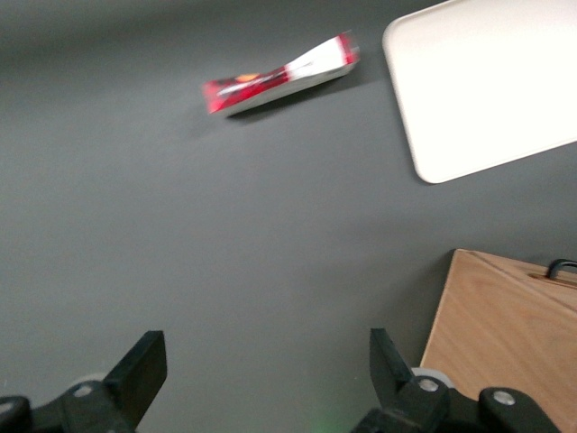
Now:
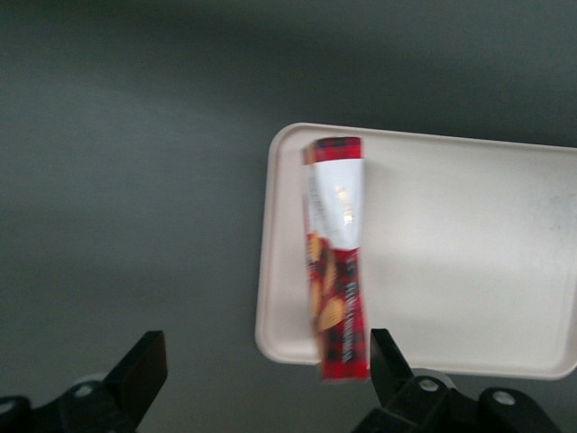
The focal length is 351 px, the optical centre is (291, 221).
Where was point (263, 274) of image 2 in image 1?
[409, 129]
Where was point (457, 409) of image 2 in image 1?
on the gripper
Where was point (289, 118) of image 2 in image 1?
[390, 18]
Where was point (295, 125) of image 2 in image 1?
[396, 21]
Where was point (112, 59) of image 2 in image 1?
[264, 30]
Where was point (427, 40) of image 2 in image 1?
out of view
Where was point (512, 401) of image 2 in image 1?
on the gripper
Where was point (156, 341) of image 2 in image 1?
on the gripper
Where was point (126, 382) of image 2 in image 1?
on the gripper
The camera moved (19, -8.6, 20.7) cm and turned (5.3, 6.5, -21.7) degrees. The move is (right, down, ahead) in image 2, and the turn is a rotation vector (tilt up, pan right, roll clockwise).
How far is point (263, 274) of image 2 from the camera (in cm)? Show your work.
Same point in image 1: (409, 129)
Lens distortion: small
Without the rotation = (409, 129) rotated by (-5.3, -6.5, 21.7) degrees = (384, 205)
Parallax in x = 384 − 263 = 121 px
Pixels from centre = 384 − 291 = 93 px
Depth = (focal length × move right − pixels from centre × move ahead) ÷ parallax = (351 × 19 − 93 × 20.7) ÷ 121 = (6669 − 1925.1) ÷ 121 = 4743.9 ÷ 121 = 39.2 cm
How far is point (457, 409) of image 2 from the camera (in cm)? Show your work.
Same point in image 1: it moves with the camera, so can't triangulate
Depth ≈ 9.9 cm
